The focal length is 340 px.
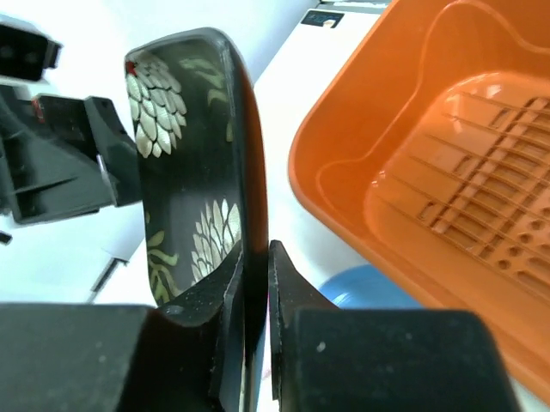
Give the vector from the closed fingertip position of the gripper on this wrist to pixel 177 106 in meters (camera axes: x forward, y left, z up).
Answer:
(0.045, 0.050, 0.077)

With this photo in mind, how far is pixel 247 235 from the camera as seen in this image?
121 mm

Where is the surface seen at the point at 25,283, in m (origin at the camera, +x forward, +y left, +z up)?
(0.698, 0.525, -0.153)

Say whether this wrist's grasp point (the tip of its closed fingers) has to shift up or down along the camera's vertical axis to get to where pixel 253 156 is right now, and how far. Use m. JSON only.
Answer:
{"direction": "up", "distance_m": 0.036}

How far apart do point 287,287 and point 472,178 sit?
34.6 centimetres

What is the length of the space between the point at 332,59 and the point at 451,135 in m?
0.30

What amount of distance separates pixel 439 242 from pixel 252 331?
30.3 cm

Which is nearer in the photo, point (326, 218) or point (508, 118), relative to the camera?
point (326, 218)

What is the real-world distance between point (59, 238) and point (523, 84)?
815 millimetres

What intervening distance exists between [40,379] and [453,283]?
1.221ft

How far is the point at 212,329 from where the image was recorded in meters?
0.06

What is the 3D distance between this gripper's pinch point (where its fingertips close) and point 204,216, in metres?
0.06

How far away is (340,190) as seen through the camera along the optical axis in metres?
0.38

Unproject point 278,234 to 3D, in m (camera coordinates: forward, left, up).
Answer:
(0.524, -0.005, -0.037)

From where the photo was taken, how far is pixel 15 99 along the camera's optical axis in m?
0.24

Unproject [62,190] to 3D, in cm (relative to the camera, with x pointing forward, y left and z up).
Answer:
(22.1, 14.1, 1.3)

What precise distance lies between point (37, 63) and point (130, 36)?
37.5 cm

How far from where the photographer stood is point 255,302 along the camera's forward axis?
0.12 meters

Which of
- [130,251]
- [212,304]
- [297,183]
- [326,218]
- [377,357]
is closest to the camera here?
[377,357]

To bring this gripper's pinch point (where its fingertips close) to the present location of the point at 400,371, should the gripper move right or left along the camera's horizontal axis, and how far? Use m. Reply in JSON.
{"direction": "right", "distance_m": 0.018}

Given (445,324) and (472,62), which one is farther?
(472,62)

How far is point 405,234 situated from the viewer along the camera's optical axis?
38.3 cm

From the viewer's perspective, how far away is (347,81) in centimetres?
33.4

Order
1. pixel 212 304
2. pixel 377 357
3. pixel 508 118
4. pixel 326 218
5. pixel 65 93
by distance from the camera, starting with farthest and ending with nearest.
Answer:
pixel 65 93
pixel 508 118
pixel 326 218
pixel 212 304
pixel 377 357

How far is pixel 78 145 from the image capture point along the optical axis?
0.904 ft

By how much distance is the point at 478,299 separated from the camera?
32.1 cm
